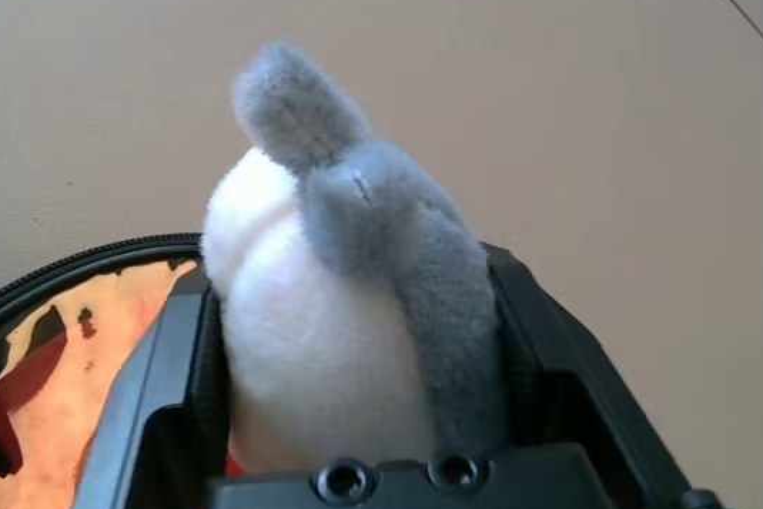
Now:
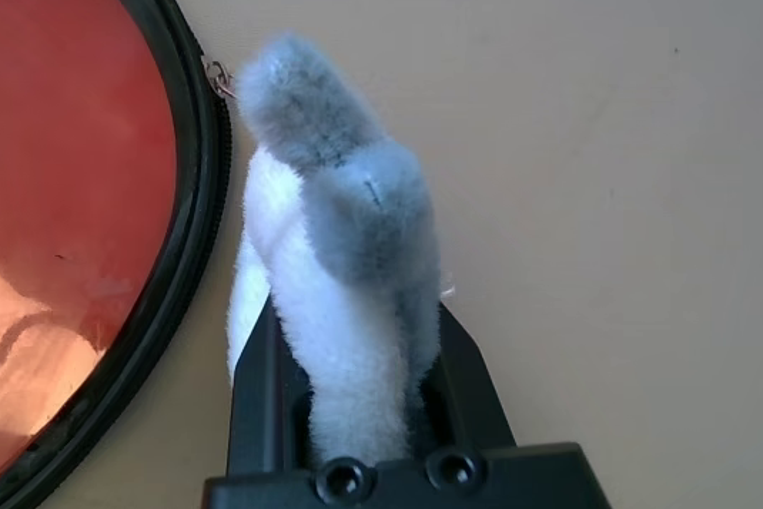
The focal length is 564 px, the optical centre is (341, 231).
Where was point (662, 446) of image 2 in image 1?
out of view
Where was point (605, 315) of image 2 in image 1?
out of view
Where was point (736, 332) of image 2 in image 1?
out of view
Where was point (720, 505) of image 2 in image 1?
out of view
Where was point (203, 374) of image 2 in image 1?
out of view
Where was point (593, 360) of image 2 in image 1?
out of view
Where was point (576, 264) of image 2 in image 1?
out of view
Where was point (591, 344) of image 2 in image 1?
out of view
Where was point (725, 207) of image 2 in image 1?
out of view
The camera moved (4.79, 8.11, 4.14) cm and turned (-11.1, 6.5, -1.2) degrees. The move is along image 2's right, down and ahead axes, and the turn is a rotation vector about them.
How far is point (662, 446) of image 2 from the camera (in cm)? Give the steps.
In image 1: out of view, so can't triangulate
Estimated depth: about 20.5 cm
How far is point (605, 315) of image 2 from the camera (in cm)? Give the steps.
In image 1: out of view, so can't triangulate
Estimated depth: about 20.1 cm
